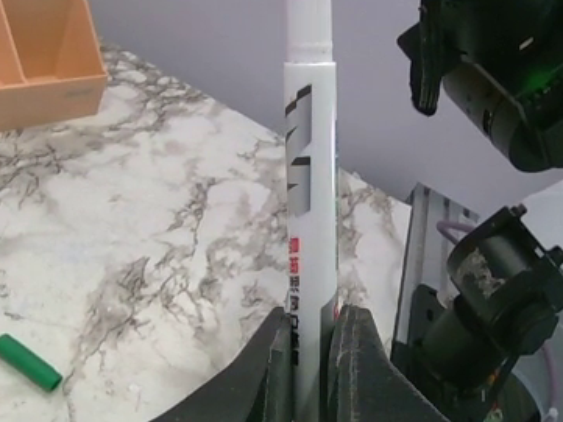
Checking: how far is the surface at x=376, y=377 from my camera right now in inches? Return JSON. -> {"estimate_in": 3.8}
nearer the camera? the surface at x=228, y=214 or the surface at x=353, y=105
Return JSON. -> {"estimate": "surface at x=228, y=214"}
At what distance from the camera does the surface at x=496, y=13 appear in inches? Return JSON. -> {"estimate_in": 9.3}
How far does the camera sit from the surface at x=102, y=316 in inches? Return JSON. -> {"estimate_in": 16.1}
